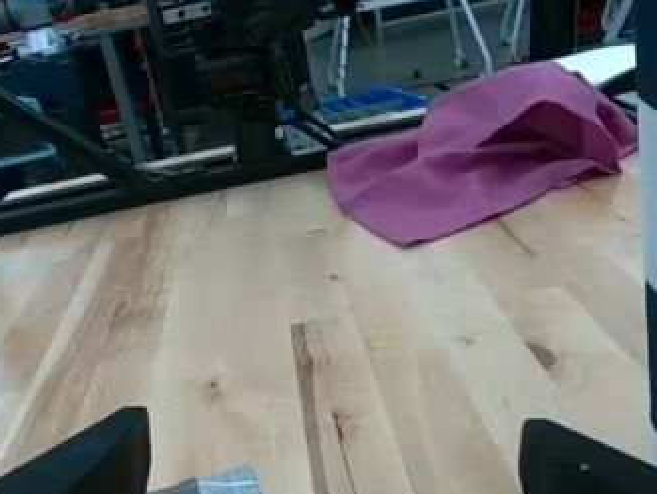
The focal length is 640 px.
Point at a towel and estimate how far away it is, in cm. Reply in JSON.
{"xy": [524, 132], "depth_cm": 48.4}
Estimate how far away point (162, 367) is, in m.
0.384
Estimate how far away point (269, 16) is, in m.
0.503
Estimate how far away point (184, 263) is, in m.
0.506
